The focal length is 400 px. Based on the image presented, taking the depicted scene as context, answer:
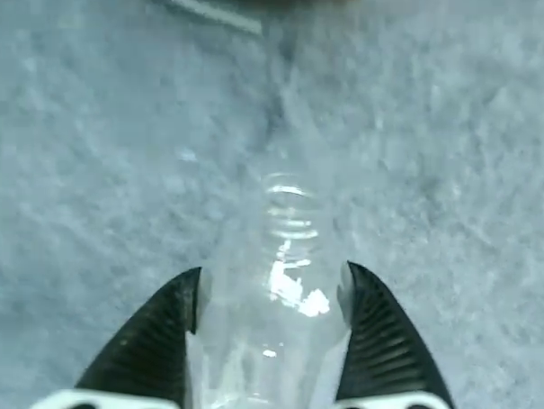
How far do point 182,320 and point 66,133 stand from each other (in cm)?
9.5

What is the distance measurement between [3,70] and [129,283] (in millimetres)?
92

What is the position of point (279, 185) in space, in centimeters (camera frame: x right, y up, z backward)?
(0.3, 0.8, -16.2)

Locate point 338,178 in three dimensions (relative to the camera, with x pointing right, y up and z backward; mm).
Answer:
(27, 10, -162)

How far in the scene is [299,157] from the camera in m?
0.159

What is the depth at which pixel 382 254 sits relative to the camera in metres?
0.173

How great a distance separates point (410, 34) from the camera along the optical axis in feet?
0.482

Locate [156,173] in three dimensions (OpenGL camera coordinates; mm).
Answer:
(-45, 12, -160)

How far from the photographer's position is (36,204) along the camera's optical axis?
0.162 m

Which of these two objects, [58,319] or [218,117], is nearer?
[218,117]

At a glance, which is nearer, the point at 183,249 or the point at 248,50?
the point at 248,50

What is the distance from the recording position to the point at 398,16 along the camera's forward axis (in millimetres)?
145

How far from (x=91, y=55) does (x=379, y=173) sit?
0.378 feet

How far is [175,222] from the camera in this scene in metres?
0.166

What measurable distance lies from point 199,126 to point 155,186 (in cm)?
3.0

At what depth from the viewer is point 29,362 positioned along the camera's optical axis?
182 mm

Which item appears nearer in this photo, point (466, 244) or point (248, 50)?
point (248, 50)

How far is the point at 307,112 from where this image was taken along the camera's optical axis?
154 millimetres

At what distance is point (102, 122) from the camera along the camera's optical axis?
6.04 inches

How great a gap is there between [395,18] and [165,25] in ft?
0.268
